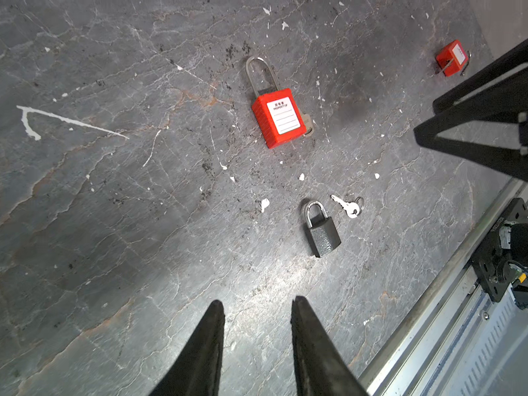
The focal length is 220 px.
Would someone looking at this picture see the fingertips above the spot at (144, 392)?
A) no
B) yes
B
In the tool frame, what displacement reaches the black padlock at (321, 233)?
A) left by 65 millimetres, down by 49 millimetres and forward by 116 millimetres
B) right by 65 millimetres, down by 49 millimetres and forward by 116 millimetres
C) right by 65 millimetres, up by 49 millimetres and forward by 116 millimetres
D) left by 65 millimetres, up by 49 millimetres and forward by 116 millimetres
B
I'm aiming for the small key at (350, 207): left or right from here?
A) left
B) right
B
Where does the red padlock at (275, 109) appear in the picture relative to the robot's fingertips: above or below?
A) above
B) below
A
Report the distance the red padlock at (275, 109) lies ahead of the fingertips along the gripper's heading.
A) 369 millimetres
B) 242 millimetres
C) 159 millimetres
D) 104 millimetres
C
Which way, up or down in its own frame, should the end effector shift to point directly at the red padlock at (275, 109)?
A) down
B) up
B
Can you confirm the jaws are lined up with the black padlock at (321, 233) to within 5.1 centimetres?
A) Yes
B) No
B
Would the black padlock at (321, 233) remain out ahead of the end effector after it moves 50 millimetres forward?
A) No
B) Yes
B
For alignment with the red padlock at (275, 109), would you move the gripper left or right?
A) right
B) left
A
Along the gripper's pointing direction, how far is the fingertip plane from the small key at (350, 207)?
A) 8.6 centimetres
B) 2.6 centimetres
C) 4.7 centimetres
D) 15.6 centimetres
D
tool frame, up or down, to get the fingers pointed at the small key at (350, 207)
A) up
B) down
B
